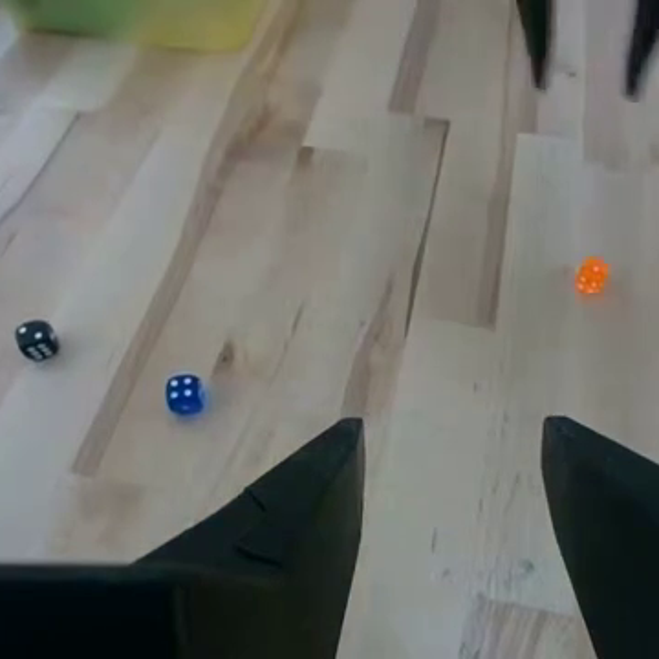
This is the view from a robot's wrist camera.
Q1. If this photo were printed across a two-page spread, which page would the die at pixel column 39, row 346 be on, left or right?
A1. left

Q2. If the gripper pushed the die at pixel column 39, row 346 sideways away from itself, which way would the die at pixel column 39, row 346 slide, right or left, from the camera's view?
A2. left

